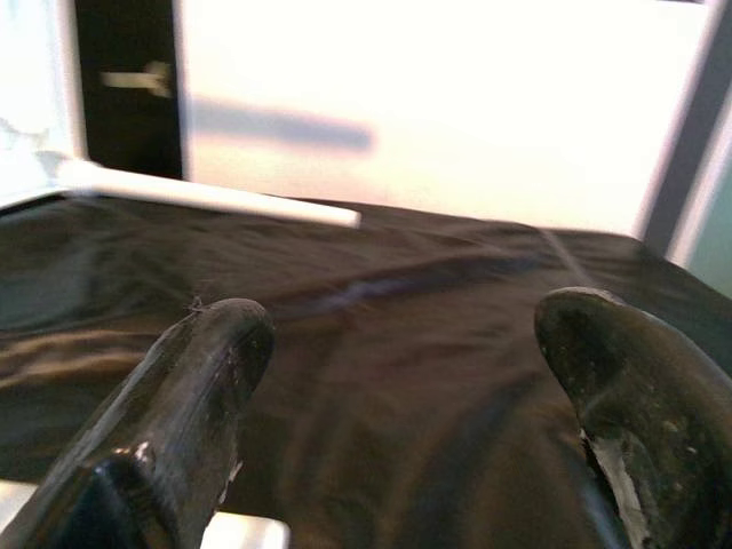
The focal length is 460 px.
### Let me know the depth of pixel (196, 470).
~6.5 cm

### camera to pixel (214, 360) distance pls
~7.1 cm

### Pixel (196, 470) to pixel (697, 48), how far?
~86.4 cm

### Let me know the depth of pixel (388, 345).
~33.3 cm

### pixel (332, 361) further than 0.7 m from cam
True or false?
false

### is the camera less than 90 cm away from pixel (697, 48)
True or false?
true

